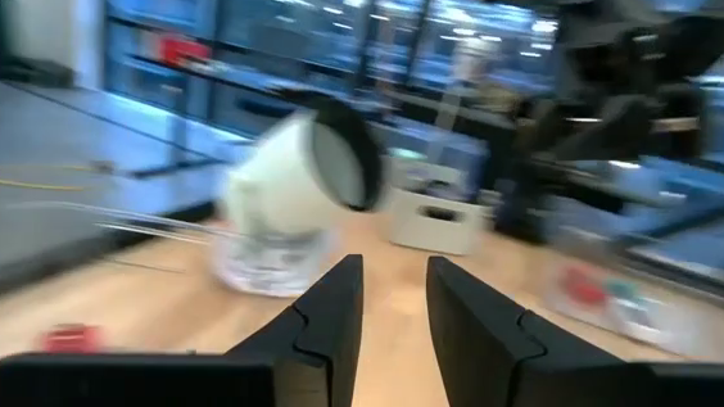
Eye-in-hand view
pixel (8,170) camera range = 242.2 cm
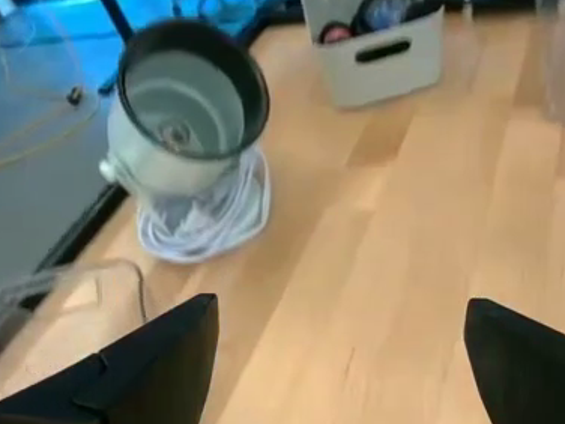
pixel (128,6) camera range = 383.2 cm
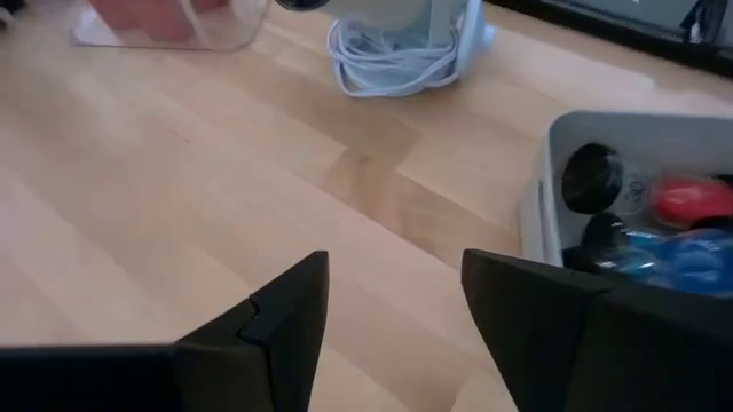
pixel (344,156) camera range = 32.3 cm
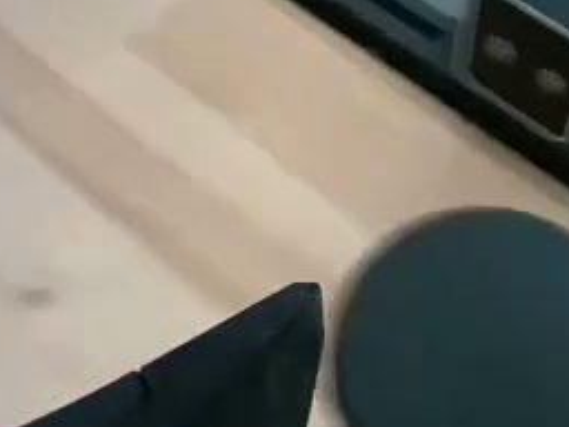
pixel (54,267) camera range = 23.4 cm
